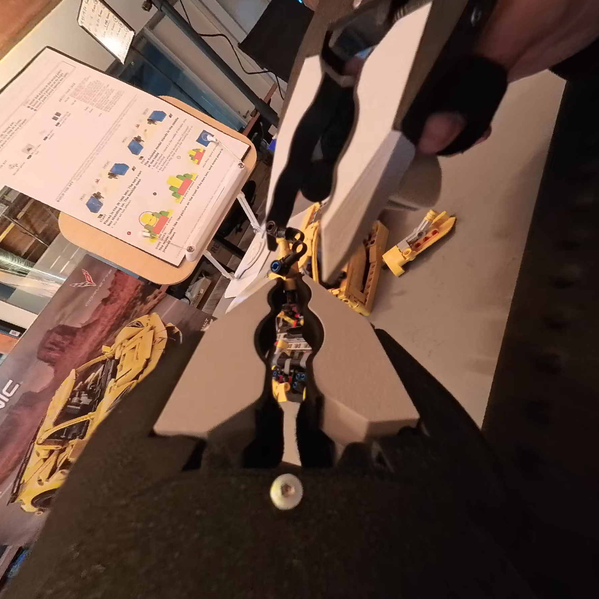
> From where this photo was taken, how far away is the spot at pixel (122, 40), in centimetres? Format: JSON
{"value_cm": 196.7}
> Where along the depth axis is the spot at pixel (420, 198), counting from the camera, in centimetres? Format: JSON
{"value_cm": 13.3}
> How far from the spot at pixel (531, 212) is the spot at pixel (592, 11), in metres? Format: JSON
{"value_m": 0.093}
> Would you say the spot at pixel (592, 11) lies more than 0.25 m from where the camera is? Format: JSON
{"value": false}
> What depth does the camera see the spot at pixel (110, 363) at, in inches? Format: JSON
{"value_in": 16.6}
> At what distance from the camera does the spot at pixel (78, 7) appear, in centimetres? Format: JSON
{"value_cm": 311.9}
